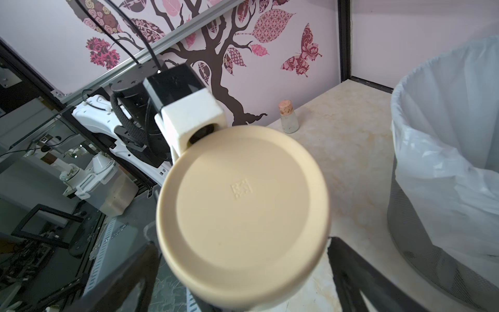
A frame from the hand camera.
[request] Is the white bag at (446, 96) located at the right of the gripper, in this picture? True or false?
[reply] True
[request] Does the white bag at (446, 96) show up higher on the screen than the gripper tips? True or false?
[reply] True.
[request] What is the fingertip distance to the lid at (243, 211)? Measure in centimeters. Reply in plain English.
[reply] About 3.5 centimetres straight-line.
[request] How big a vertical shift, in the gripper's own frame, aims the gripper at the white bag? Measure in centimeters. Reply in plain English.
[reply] Offset is 3.9 centimetres up.
